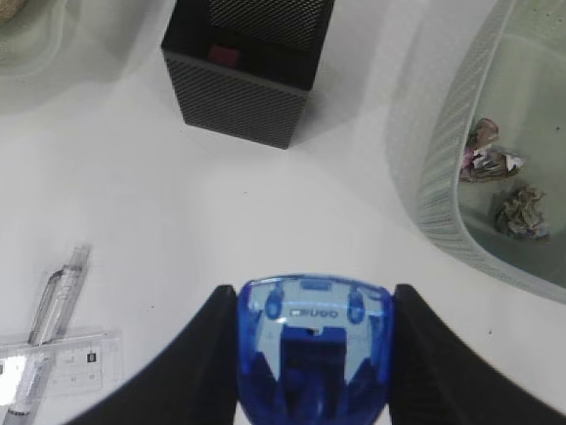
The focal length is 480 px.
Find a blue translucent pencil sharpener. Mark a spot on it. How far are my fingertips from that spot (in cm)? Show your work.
Where the fingertips would meet: pixel (309, 297), depth: about 12.1 cm
Blue translucent pencil sharpener: pixel (316, 333), depth: about 9.9 cm
Forward = object depth - fingertip depth = 9.9 - 12.1 = -2.2 cm
Right of the fingertips: about 0.2 cm
Down from the fingertips: about 0.3 cm
Total distance = sqrt(forward^2 + right^2 + down^2) = sqrt((-2.2)^2 + 0.2^2 + 0.3^2) = 2.2 cm
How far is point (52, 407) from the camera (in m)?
0.285
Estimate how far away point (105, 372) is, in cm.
29.2
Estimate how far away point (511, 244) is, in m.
0.340
